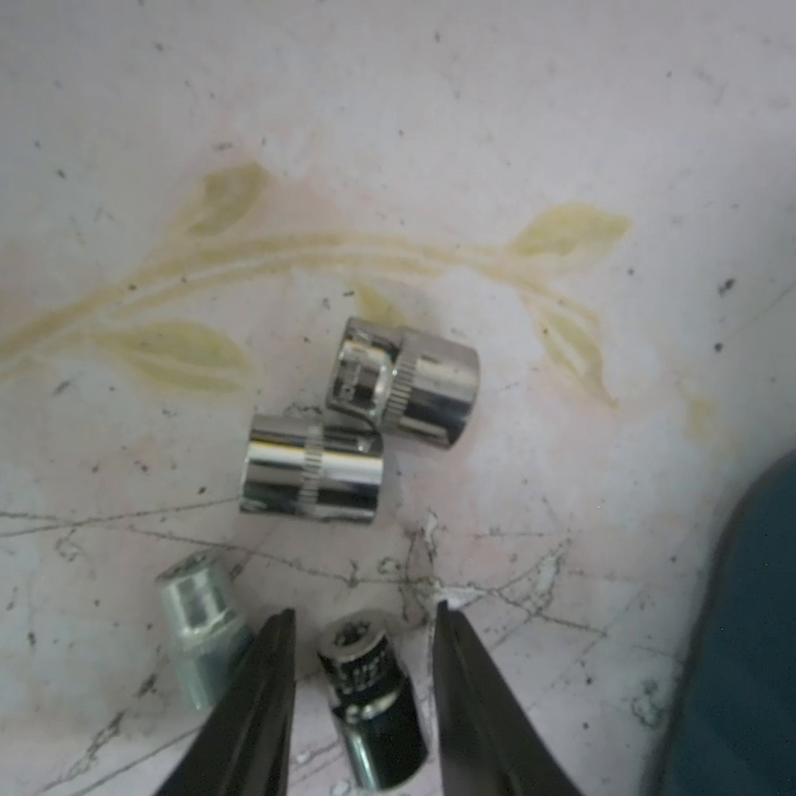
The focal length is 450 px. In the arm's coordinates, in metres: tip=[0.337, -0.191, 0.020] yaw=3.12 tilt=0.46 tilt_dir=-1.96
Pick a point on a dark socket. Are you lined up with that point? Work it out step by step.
Dark socket: pixel (373, 697)
Spot straight below the gripper: (366, 640)
Offset right in the image ≈ 0.001 m
Offset up in the image ≈ -0.008 m
Image right, in the arm's axes = (cos(yaw), sin(yaw)) = (cos(3.12), sin(3.12)) = (-1.000, 0.022)
Image up, in the arm's axes = (-sin(yaw), cos(yaw)) = (-0.022, -1.000)
Move = offset right × image right + offset up × image up = 0.001 × (-1.000, 0.022) + (-0.008) × (-0.022, -1.000) = (-0.001, 0.008) m
New position = tip + move = (0.337, -0.191) + (-0.001, 0.008) = (0.336, -0.183) m
Distance to move = √((-0.001)² + 0.008²) = 0.008 m
Lined up (within 0.02 m)? 0.008 < 0.02, so yes
